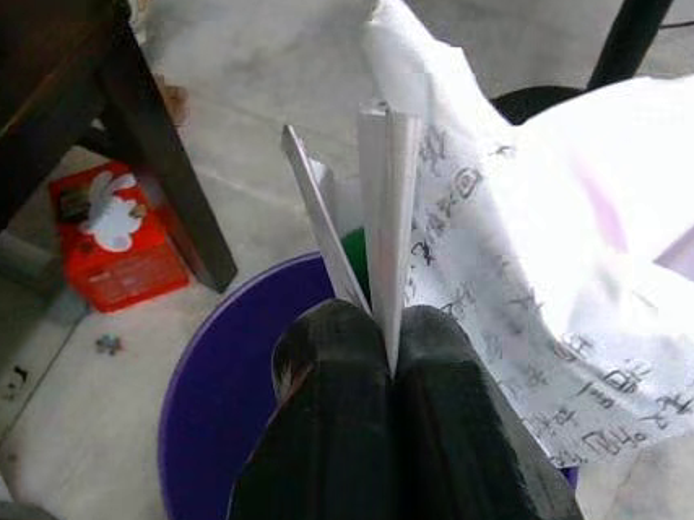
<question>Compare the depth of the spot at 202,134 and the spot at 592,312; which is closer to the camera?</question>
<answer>The spot at 592,312.</answer>
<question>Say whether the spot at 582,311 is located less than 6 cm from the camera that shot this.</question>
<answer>No.</answer>
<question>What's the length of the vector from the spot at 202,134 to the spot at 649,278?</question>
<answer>About 82.5 cm.</answer>
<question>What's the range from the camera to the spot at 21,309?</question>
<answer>About 79.0 cm.</answer>
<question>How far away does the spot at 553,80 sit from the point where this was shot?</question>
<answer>About 89.5 cm.</answer>
